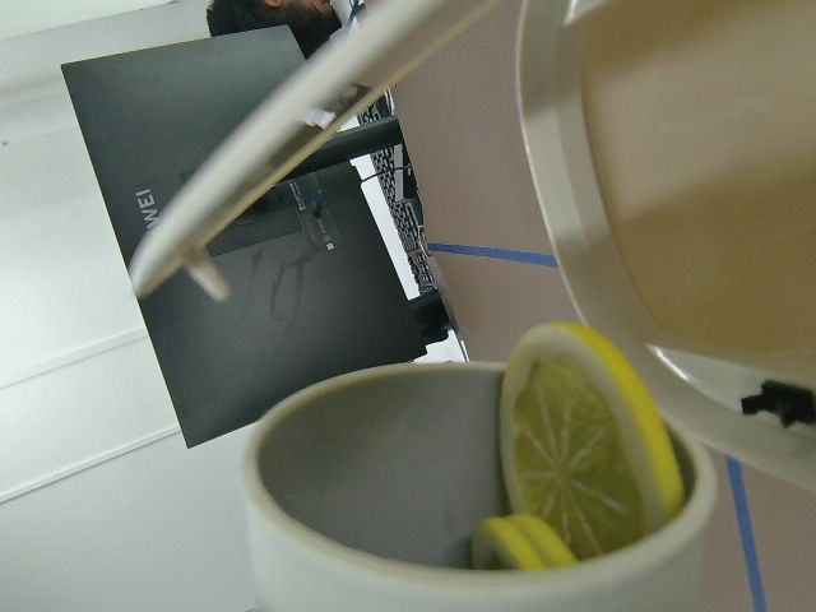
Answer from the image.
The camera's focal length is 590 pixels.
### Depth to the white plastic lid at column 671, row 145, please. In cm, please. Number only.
18.2

